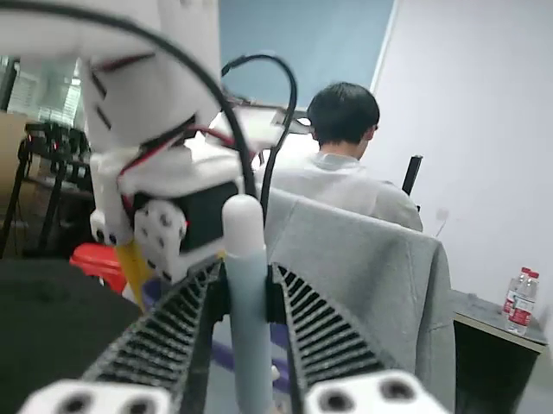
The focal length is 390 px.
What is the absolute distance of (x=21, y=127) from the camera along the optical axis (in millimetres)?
2297

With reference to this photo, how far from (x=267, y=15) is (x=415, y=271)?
255.1cm

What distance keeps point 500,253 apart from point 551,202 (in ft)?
1.03

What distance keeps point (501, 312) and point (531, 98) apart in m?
1.03

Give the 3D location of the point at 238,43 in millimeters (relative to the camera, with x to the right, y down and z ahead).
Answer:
(-242, -1136, 2813)

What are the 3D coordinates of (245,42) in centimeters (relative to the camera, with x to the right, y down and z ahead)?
(-18.4, -112.8, 277.6)

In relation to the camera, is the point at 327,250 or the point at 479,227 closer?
the point at 327,250

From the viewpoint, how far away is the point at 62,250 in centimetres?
221.2

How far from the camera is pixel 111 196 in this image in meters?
0.17

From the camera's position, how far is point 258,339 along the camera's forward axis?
0.13 m

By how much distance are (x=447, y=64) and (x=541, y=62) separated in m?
0.42

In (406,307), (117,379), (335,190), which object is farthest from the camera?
(335,190)

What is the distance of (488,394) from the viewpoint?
1497 mm

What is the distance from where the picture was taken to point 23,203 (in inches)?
88.62

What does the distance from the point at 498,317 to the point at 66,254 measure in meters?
2.15

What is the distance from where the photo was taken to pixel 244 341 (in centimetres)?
12.9

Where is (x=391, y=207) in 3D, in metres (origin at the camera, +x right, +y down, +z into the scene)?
(0.226, 0.010, 0.738)

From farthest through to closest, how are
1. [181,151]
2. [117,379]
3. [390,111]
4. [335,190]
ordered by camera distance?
1. [390,111]
2. [335,190]
3. [181,151]
4. [117,379]

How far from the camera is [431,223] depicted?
2.02 meters

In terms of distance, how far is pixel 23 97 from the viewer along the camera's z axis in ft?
9.07

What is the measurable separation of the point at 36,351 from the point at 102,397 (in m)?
0.43

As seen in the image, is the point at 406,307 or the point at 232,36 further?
the point at 232,36

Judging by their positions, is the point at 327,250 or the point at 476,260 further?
the point at 476,260
